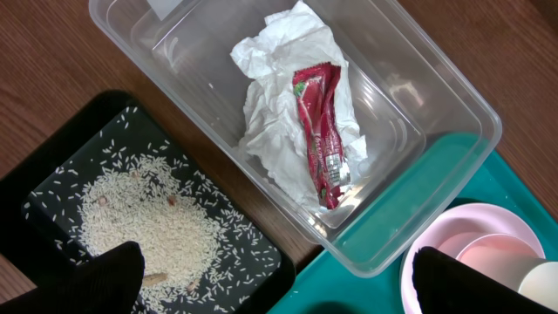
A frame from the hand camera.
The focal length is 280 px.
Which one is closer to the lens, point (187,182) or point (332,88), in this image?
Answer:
point (332,88)
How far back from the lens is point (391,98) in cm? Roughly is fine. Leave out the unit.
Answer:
34
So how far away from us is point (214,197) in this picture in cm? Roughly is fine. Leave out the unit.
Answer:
32
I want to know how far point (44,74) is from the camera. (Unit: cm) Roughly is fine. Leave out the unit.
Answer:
30
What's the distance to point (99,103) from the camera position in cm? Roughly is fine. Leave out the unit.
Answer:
30
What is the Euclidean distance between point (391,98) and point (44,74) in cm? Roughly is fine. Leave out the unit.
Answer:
39
